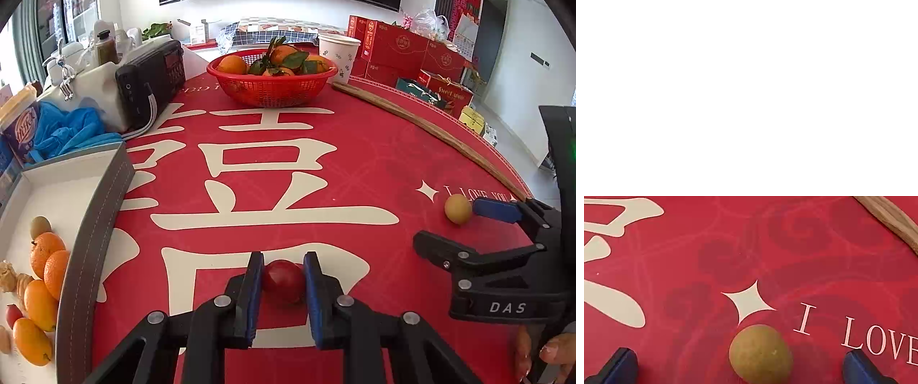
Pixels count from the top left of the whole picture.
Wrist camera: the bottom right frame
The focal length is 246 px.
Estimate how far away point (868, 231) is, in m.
0.17
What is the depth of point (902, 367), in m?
0.11
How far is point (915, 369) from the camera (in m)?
0.11
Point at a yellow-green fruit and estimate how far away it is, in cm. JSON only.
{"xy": [761, 361], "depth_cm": 9.5}
